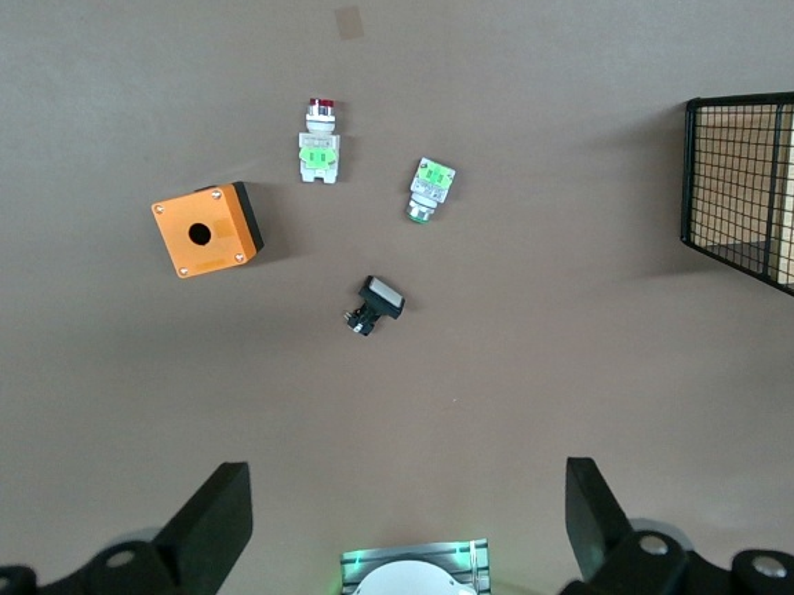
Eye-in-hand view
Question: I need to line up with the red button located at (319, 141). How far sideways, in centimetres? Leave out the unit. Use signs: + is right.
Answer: -11.7

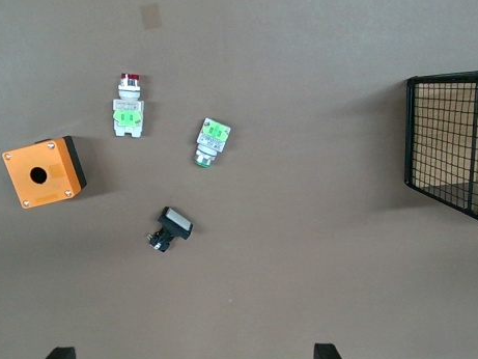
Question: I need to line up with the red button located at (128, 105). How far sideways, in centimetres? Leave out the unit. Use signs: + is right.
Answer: -11.6

